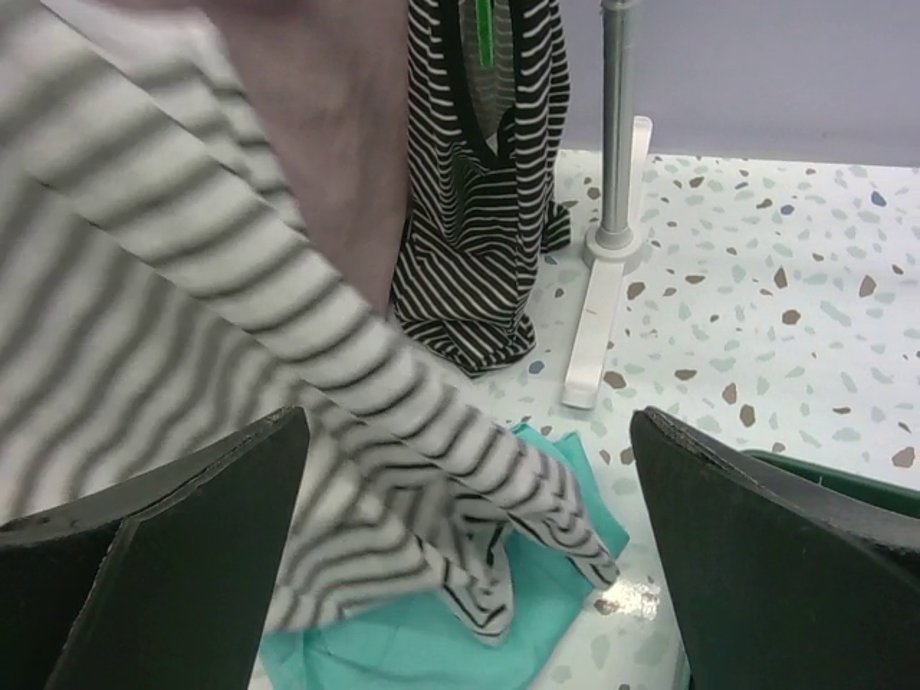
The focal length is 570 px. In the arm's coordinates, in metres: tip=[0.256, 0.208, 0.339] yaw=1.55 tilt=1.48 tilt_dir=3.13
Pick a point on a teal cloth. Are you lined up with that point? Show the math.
Teal cloth: pixel (410, 643)
Spot straight below the gripper: (539, 620)
Gap right in the picture ≈ -0.093 m
Gap up in the picture ≈ -0.013 m
Picture right, in the arm's axes = (cos(yaw), sin(yaw)) = (cos(1.55), sin(1.55)) = (0.021, 1.000)
Picture up, in the arm's axes = (-sin(yaw), cos(yaw)) = (-1.000, 0.021)
Move = gap right × picture right + gap up × picture up = -0.093 × (0.021, 1.000) + (-0.013) × (-1.000, 0.021) = (0.011, -0.093) m
Goal = tip + move = (0.256, 0.208) + (0.011, -0.093) = (0.267, 0.115) m
Length of the move = √(0.011² + (-0.093)²) = 0.094 m
Lined up (within 0.02 m)? 0.094 ≥ 0.02, so no
